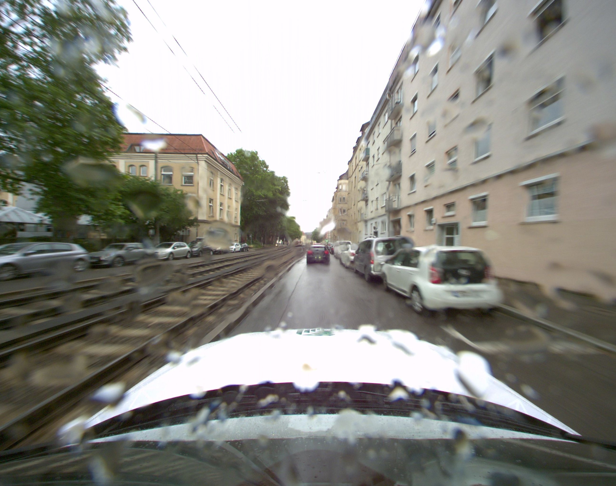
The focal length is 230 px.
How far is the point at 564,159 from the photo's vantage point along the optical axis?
640cm

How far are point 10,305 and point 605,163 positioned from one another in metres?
14.1

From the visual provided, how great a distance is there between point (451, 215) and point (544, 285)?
5.42 meters

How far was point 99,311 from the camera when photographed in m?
4.75

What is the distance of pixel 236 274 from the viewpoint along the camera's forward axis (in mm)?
11137

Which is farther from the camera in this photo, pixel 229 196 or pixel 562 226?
pixel 229 196

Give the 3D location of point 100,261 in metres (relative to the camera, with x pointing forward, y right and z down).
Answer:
(12.81, -11.77, 1.11)

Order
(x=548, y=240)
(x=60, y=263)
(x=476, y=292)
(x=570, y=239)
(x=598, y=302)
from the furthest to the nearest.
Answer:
(x=60, y=263)
(x=548, y=240)
(x=570, y=239)
(x=598, y=302)
(x=476, y=292)

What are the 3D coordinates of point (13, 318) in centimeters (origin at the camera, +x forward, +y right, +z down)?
(414, -537, 136)

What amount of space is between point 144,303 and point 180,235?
1165 inches

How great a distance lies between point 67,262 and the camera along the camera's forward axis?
10710mm

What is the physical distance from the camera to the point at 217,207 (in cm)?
3768

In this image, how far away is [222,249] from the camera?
28.8m

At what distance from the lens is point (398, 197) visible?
19.8m

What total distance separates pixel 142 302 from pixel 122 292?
1.36 m

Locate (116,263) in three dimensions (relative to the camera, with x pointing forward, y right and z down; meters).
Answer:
(13.58, -11.53, 1.26)

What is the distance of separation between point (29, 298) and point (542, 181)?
1428cm

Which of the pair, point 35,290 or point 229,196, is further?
point 229,196

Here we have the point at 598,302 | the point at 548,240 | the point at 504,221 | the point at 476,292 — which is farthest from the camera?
the point at 504,221

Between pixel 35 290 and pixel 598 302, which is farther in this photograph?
pixel 35 290

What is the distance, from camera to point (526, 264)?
24.5 feet

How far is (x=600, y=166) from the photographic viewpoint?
5561 mm

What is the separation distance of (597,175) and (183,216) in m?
26.0
